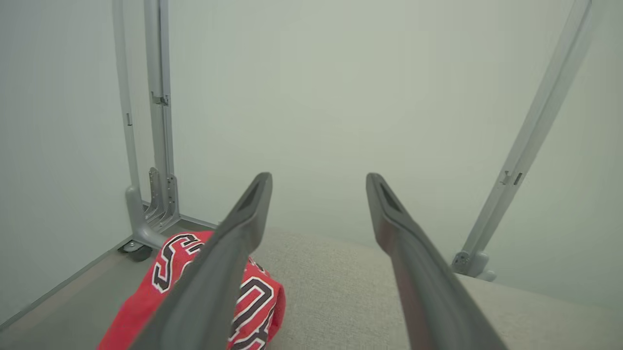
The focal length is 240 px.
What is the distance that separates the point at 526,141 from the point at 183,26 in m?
0.95

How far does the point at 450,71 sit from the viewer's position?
0.54 metres

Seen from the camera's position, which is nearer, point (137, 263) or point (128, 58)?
point (128, 58)

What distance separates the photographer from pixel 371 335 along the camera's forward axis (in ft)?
0.95

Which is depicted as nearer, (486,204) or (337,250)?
(337,250)

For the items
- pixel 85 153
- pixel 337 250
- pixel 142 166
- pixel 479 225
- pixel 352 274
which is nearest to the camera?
pixel 352 274

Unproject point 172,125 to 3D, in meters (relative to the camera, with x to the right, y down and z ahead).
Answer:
(-0.460, -0.142, 0.787)

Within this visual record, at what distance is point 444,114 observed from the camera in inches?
22.56

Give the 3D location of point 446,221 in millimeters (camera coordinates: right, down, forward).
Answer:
(374, 149, 654)

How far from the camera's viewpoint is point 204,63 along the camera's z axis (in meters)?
0.69

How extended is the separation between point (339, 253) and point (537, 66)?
22.95 inches

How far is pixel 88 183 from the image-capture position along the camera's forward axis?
0.56 meters

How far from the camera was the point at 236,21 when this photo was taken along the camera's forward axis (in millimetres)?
628

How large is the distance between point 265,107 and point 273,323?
22.56 inches

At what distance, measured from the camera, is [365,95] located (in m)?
0.61

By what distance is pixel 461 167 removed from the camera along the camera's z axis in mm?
602

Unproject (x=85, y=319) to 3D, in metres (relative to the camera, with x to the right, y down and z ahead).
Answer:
(-0.521, 0.351, 0.518)

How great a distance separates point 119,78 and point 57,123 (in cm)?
16.8

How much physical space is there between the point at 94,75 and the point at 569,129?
3.551ft

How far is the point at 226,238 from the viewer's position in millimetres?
73

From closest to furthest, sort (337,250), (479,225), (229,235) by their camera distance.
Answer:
(229,235) < (337,250) < (479,225)

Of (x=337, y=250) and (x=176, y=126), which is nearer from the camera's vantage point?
(x=337, y=250)

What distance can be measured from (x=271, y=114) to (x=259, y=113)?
3.7cm
